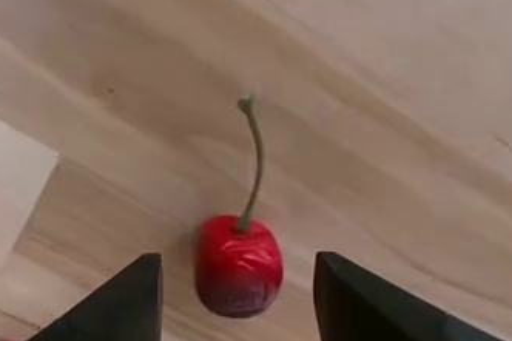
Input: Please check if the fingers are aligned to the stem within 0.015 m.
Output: no
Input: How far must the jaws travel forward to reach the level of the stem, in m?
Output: 0.009
